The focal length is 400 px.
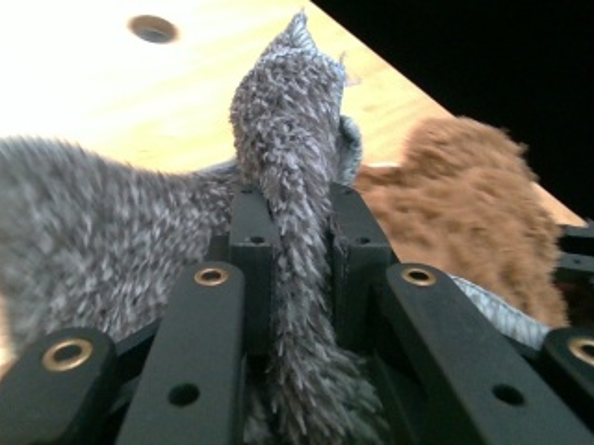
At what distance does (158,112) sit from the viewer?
0.32 metres

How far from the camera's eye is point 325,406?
7.6cm

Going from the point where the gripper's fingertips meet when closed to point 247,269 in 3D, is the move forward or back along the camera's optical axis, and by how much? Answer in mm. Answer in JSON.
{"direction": "back", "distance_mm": 28}

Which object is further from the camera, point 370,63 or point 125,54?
point 370,63

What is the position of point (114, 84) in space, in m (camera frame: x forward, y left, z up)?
(0.322, 0.151, 0.114)

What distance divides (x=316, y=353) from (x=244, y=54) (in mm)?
395

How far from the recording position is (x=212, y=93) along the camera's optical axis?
361 millimetres

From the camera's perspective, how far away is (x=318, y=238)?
0.09 meters

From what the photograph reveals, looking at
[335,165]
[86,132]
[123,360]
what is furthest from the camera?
[86,132]

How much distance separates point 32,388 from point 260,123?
0.09 m

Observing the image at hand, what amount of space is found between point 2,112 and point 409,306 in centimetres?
31.2

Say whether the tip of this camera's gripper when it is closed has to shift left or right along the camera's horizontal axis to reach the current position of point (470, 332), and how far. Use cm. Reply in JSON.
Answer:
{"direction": "right", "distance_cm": 2.5}

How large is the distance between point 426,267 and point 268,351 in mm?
37

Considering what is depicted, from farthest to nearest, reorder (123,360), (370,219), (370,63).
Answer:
(370,63) → (370,219) → (123,360)

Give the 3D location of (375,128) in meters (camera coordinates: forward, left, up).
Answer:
(0.422, -0.080, 0.097)

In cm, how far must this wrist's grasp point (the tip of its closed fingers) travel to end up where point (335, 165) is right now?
2.4

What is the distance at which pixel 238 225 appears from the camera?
0.296ft

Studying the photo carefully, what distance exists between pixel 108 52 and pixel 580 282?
0.39m

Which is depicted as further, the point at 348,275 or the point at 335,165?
the point at 335,165

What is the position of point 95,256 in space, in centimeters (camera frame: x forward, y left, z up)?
(12.4, 6.4, -1.1)

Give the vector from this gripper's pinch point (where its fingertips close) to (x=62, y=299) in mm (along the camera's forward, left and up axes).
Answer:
(4, 72, -21)

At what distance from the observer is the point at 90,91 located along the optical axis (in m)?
0.31

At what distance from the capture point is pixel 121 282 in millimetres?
121

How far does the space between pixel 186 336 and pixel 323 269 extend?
39mm

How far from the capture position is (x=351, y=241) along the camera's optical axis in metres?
0.09

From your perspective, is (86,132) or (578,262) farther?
(86,132)

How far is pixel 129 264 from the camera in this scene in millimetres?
125
